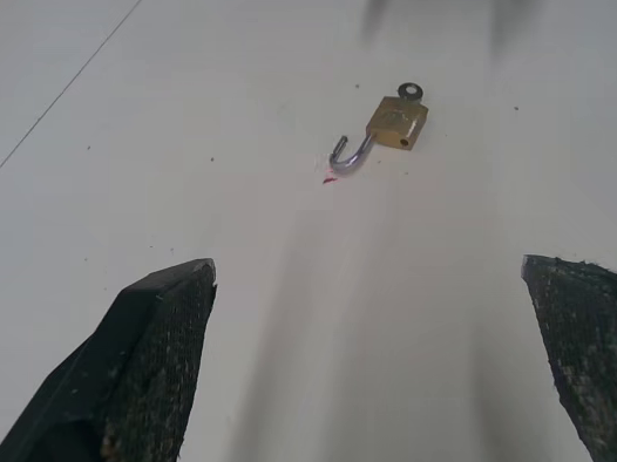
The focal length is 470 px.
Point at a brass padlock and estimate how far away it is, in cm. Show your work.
Pixel: (399, 117)
Edge pixels: (343, 174), (420, 101)
Size in the image = sqrt((420 - 343)^2 + (174 - 101)^2) = 106 px
True size: about 5.1 cm
Depth = focal length * true size / size in the image = 470 * 5.1 / 106 = 22.6 cm
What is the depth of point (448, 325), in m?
0.168
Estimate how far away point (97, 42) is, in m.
0.369
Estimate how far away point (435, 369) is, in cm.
16.1
